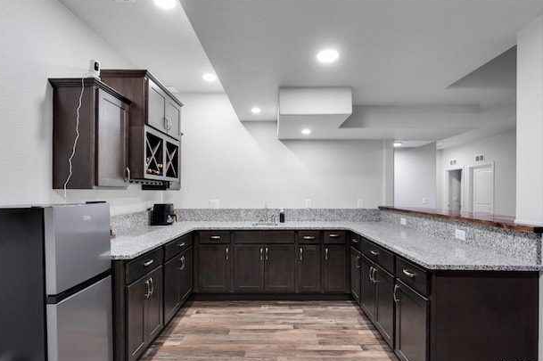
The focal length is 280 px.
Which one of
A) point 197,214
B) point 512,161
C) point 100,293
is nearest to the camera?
point 100,293

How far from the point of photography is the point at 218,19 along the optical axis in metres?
1.67

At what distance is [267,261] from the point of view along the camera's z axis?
3435mm

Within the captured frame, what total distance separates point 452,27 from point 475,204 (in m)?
6.03

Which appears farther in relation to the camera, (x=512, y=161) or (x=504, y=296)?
(x=512, y=161)

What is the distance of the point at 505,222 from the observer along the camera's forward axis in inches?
74.7

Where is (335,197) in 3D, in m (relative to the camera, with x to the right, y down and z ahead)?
(0.94, 0.25, 4.12)

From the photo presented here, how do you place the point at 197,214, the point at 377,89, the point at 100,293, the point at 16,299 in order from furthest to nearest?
the point at 197,214, the point at 377,89, the point at 100,293, the point at 16,299

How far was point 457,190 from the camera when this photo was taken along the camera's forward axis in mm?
7144

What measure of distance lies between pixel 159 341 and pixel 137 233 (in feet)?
3.48

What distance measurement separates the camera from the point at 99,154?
2.14m

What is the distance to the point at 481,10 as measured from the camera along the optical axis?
5.24 ft

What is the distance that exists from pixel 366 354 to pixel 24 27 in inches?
138

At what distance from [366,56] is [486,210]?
5751 millimetres

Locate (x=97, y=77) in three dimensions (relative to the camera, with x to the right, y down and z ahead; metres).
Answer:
(-1.31, -0.77, 2.14)

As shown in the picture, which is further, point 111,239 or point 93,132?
point 111,239

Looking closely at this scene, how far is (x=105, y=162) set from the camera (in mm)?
2217

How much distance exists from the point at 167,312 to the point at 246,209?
1.76m

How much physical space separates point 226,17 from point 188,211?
2.92 metres

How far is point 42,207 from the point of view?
144cm

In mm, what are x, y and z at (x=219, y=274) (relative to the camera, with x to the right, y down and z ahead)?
(-629, 1139, 3434)

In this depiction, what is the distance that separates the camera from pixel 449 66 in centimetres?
230

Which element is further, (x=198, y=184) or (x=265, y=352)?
(x=198, y=184)
